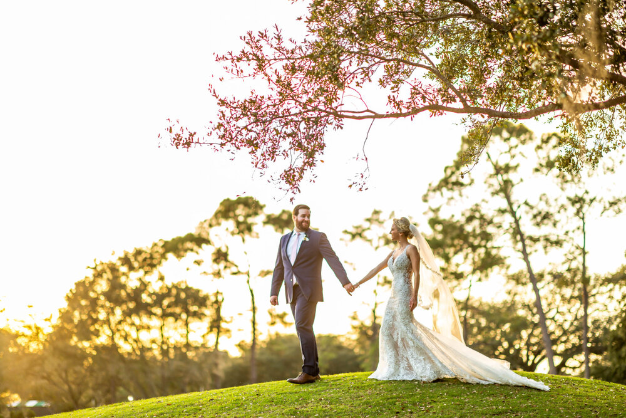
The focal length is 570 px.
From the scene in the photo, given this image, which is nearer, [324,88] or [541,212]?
[324,88]

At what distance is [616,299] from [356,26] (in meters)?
29.2

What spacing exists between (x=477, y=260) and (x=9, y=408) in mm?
23370

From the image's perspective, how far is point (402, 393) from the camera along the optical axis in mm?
8219

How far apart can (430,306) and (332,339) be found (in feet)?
154

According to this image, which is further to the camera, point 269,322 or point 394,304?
point 269,322

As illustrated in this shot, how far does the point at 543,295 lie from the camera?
32.1 meters

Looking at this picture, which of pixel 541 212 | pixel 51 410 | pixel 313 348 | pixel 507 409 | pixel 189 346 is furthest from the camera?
pixel 51 410

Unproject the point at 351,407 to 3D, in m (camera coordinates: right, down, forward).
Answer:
(0.52, 2.67, 7.75)

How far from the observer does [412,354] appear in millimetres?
9070

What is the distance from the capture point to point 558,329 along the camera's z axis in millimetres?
33219

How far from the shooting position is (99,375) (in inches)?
1380

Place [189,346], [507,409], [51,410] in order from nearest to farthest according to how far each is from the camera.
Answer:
[507,409], [189,346], [51,410]

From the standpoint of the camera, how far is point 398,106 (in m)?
8.63

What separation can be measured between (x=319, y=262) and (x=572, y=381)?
502cm

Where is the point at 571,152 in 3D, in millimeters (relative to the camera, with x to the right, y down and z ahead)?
(3955, -863, 8805)

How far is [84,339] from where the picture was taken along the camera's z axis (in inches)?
1364

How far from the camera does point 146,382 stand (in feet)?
115

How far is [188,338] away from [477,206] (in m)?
19.0

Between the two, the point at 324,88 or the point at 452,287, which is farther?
the point at 452,287

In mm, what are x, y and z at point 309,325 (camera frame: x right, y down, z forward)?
(-55, 1861, 9188)

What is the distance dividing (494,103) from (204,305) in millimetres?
28650

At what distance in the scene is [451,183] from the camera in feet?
95.9
